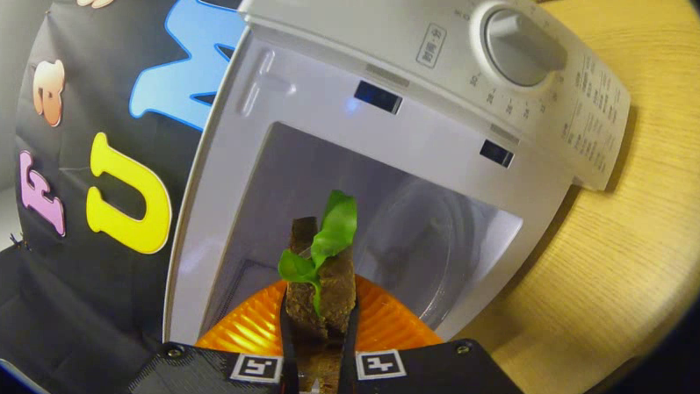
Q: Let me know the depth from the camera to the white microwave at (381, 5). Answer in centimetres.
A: Maybe 8.8 centimetres.
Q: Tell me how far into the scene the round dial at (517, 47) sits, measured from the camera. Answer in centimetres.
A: That's 9.4 centimetres.
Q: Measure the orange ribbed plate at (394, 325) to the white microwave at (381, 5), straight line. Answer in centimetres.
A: They're about 14.0 centimetres apart.
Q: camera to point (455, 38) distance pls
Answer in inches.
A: I'd estimate 3.8 inches.
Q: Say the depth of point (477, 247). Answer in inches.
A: About 8.3 inches.
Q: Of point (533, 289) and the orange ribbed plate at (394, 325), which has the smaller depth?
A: Looks like the orange ribbed plate at (394, 325).
